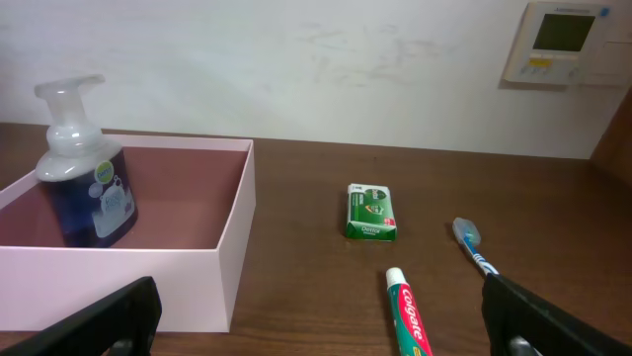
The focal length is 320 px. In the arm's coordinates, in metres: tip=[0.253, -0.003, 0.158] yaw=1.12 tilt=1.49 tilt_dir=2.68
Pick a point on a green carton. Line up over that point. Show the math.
Green carton: pixel (371, 225)
Going straight down, the gripper lands: below the image
Gap right in the image ≈ 0.075 m
Gap up in the image ≈ 0.226 m
Image right, in the arm's axes = (cos(yaw), sin(yaw)) = (cos(1.12), sin(1.12)) = (0.436, 0.900)
Image up, in the arm's axes = (-sin(yaw), cos(yaw)) = (-0.900, 0.436)
Move = gap right * image right + gap up * image up = 0.075 * (0.436, 0.900) + 0.226 * (-0.900, 0.436) = (-0.171, 0.166) m
Goal = tip + move = (0.253, -0.003) + (-0.171, 0.166) = (0.082, 0.163) m
Distance to move = sqrt((-0.171)^2 + 0.166^2) = 0.238 m
Lined up before the move (within 0.02 m)? 0.238 >= 0.02, so no
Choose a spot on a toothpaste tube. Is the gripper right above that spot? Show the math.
Toothpaste tube: pixel (409, 326)
Going straight down, the gripper lands: below the image
Gap right in the image ≈ 0.087 m
Gap up in the image ≈ 0.101 m
Image right, in the arm's axes = (cos(yaw), sin(yaw)) = (cos(1.12), sin(1.12)) = (0.436, 0.900)
Image up, in the arm's axes = (-sin(yaw), cos(yaw)) = (-0.900, 0.436)
Move = gap right * image right + gap up * image up = 0.087 * (0.436, 0.900) + 0.101 * (-0.900, 0.436) = (-0.053, 0.122) m
Goal = tip + move = (0.253, -0.003) + (-0.053, 0.122) = (0.200, 0.119) m
Distance to move = sqrt((-0.053)^2 + 0.122^2) = 0.133 m
Lined up (within 0.02 m)? 0.133 >= 0.02, so no
